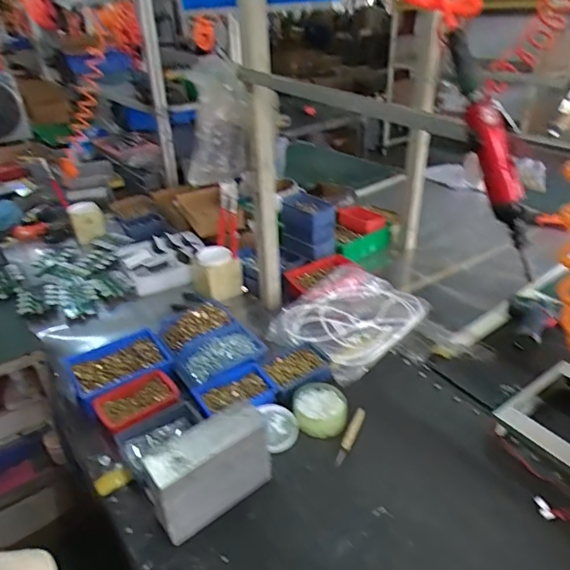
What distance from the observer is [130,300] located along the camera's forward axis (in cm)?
128.7

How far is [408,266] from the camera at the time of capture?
1494 millimetres

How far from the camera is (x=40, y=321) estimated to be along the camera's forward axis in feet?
3.889

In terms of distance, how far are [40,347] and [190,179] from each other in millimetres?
545

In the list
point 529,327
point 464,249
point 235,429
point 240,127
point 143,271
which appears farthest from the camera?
point 464,249

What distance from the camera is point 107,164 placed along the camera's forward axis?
1999 mm

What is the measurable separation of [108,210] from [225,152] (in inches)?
34.42

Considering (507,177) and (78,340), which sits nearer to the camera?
(507,177)

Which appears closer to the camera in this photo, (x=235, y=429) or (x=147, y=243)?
(x=235, y=429)

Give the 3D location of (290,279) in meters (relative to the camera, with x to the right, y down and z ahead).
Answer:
(0.016, -0.016, 1.313)

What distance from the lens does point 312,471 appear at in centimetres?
81.2

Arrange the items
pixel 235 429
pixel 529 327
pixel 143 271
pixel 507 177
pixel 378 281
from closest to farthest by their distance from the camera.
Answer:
pixel 507 177 → pixel 235 429 → pixel 529 327 → pixel 378 281 → pixel 143 271

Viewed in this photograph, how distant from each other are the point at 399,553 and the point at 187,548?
31.9cm

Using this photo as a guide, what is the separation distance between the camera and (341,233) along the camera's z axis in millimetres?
1500

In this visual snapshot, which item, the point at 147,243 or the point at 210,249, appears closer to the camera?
the point at 210,249

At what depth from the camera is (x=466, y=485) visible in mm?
759

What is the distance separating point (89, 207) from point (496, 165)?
1.392m

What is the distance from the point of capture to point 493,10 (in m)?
2.235

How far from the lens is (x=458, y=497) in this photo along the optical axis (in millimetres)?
740

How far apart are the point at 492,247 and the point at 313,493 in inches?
41.53

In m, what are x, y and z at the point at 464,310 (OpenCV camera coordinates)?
(0.461, 0.064, 1.185)

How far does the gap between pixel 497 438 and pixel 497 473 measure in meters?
0.085

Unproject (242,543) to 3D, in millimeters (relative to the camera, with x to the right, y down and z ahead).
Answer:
(-65, 391, 699)
